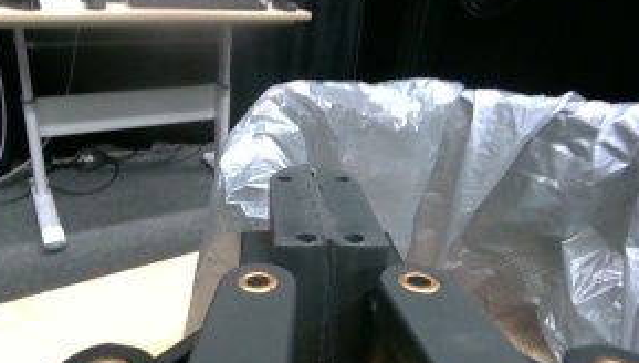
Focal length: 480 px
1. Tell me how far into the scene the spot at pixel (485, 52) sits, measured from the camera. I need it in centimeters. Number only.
142.1
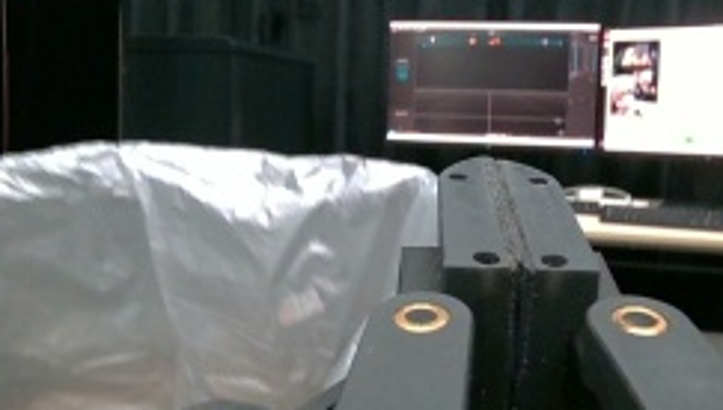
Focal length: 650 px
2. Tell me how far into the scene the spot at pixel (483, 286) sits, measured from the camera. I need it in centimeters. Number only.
7.8
